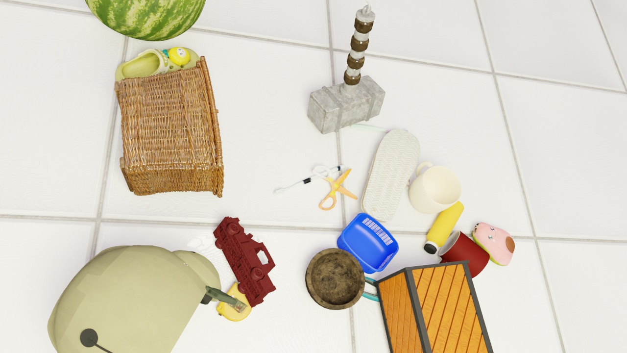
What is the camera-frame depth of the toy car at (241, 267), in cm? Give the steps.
Edge pixels: (225, 217), (265, 296)
True size parallel to the image plane ≈ 17.1 cm
Apparent size = sqrt((265 - 225)^2 + (296 - 217)^2) = 89 px
Focal length ≈ 450 px
Depth = focal length * true size / apparent size = 450 * 17.1 / 89 = 86.5 cm
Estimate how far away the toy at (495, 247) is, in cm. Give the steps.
Edge pixels: (476, 224), (509, 263)
True size parallel to the image plane ≈ 12.0 cm
Apparent size = sqrt((509 - 476)^2 + (263 - 224)^2) = 51 px
Depth = focal length * true size / apparent size = 450 * 12.0 / 51 = 105.9 cm
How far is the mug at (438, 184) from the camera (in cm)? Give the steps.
Edge pixels: (408, 188), (461, 188)
True size parallel to the image plane ≈ 12.1 cm
Apparent size = 461 - 408 = 53 px
Depth = focal length * true size / apparent size = 450 * 12.1 / 53 = 102.7 cm
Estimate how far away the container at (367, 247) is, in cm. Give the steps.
Edge pixels: (347, 225), (388, 263)
True size parallel to the image plane ≈ 12.0 cm
Apparent size = sqrt((388 - 347)^2 + (263 - 225)^2) = 56 px
Depth = focal length * true size / apparent size = 450 * 12.0 / 56 = 96.4 cm
